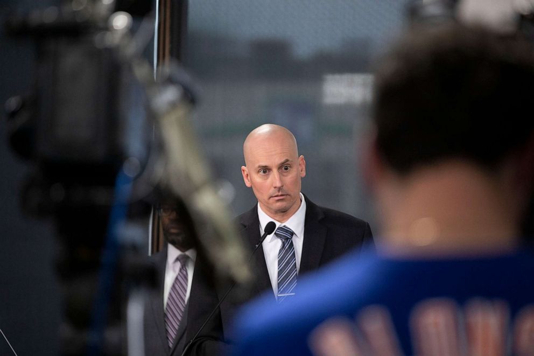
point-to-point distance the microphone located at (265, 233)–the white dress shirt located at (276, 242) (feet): 1
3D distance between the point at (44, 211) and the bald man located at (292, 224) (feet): 4
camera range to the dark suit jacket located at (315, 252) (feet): 10
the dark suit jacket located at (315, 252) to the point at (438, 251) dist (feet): 5
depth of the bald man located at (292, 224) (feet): 10
